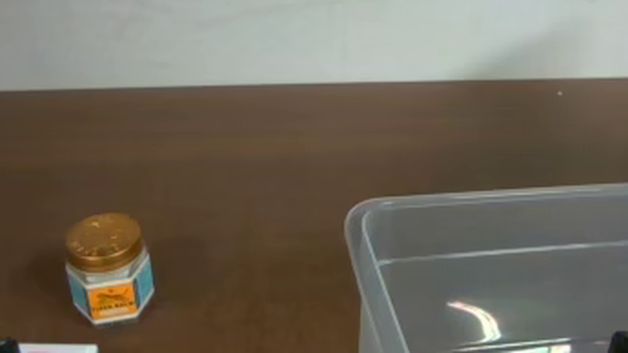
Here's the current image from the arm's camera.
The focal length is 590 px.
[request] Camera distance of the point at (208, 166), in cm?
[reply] Close to 47.7 centimeters.
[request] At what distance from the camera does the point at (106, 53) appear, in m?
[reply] The depth is 0.585 meters.
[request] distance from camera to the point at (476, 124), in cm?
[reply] Roughly 56.0 centimeters.
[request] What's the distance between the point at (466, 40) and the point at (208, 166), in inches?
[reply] I get 12.8 inches.
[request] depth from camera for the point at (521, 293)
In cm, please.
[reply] Roughly 30.5 centimeters from the viewpoint.
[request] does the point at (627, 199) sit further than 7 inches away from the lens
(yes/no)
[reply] Yes.
